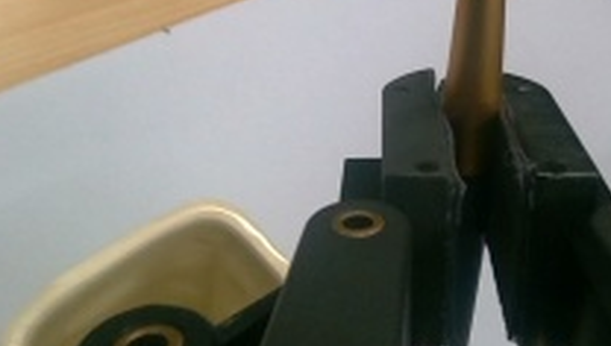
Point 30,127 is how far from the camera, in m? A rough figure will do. Around 0.33 metres
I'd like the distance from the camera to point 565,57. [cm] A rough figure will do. Around 50 centimetres
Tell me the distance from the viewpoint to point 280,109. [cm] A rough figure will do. Around 38 centimetres
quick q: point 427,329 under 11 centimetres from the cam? Yes
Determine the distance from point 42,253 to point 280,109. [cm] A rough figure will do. Around 15 centimetres
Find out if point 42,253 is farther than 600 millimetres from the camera No
